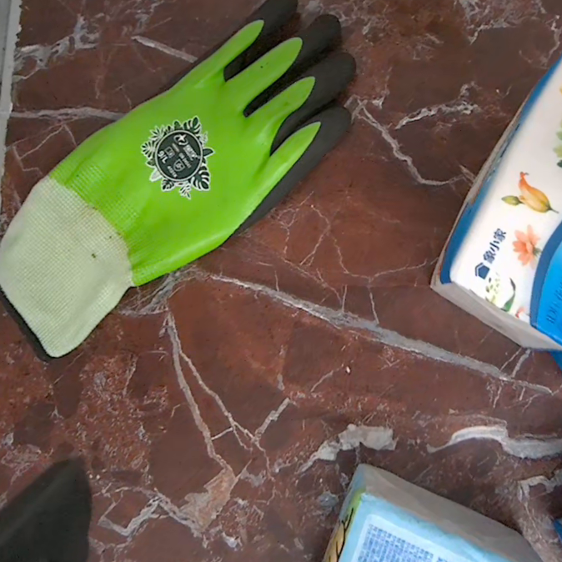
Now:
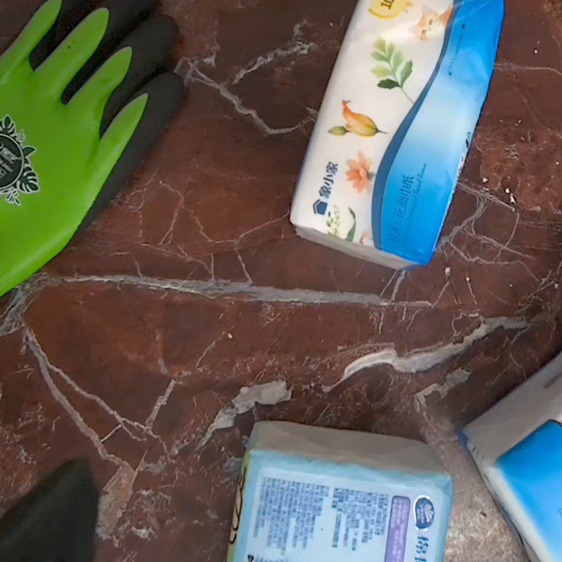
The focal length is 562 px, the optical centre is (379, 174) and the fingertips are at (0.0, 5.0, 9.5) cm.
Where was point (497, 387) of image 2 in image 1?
out of view
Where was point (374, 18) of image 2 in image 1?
out of view
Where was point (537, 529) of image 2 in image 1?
out of view
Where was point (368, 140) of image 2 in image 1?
[540, 216]
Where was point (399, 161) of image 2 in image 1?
out of view
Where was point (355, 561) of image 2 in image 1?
out of view
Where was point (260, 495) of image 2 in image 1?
[364, 542]
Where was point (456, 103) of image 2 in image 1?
out of view
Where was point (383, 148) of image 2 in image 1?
[553, 227]
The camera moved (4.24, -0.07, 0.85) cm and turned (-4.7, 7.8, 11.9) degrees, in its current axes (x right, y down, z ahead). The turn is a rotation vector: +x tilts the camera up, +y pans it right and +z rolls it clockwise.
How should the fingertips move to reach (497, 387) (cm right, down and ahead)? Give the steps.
Same point in image 1: out of view, so can't triangulate
Depth by eye ≈ 33.3 cm
Right of the camera ≈ 7.0 cm
Down from the camera ≈ 11.8 cm
From the fingertips = (right, down, depth) − fingertips = (7.0, 11.8, 33.3) − (0.0, 5.0, 9.5) = (7.0, 6.8, 23.8) cm
Would closing now pinch that exact spot? no
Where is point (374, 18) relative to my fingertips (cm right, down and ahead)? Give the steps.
Same point in image 1: out of view, so can't triangulate
Depth by eye ≈ 26.2 cm
Right of the camera ≈ -0.2 cm
Down from the camera ≈ -6.8 cm
From the fingertips = (right, down, depth) − fingertips = (-0.2, -6.8, 26.2) − (0.0, 5.0, 9.5) = (-0.2, -11.8, 16.7) cm
Would closing now pinch that exact spot? no
